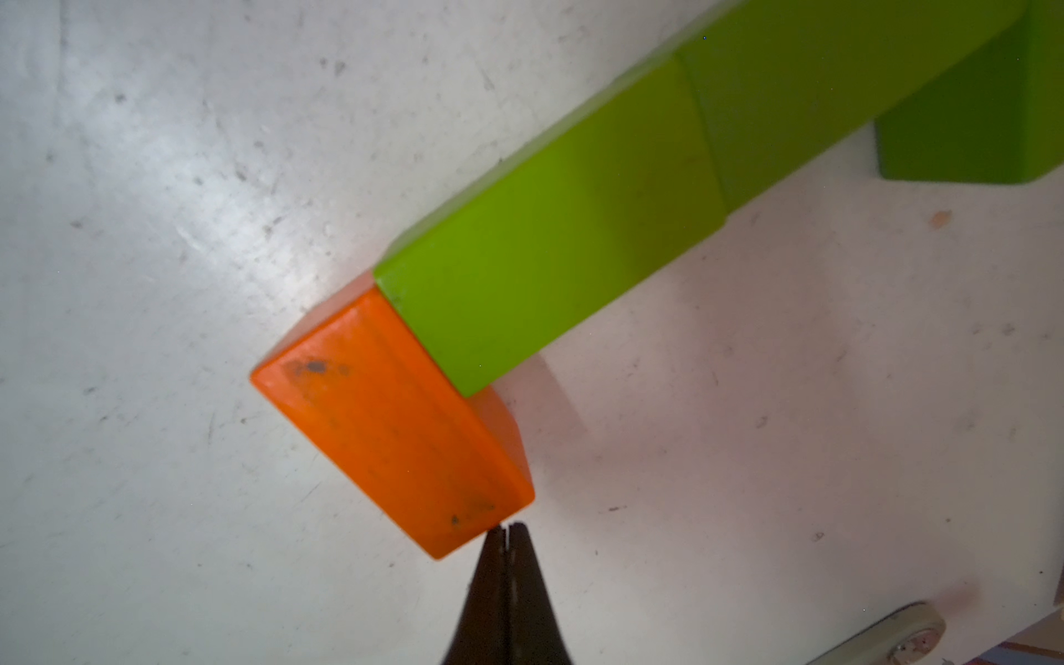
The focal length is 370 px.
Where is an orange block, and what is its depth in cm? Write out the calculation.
Location: (391, 426)
Edges: (313, 329), (507, 517)
Apparent size = sqrt((507 - 313)^2 + (517 - 329)^2) = 270 px
True size ≈ 5.8 cm
Distance from the camera = focal length * true size / apparent size = 370 * 5.8 / 270 = 7.9 cm
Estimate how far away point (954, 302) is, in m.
0.13
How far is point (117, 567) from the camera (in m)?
0.11
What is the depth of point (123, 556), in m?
0.11
